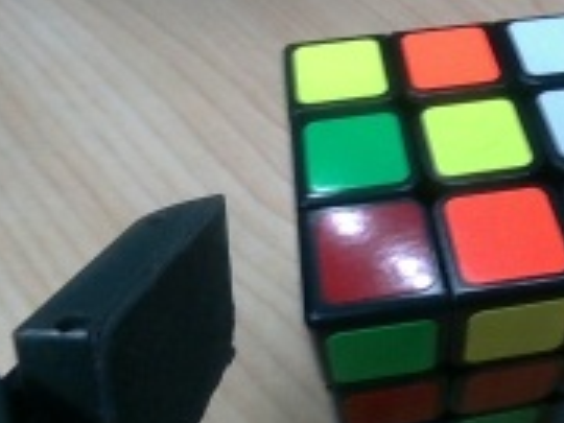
the spot at pixel (76, 120) further than 40 cm from cam
Reply YES or NO.
NO
Need depth of the cube near (487, 224) from the camera. In centimetres, please.
8.5 cm
Would the spot at pixel (189, 95) be farther from the viewpoint than the spot at pixel (148, 258)? Reply YES or NO.
YES
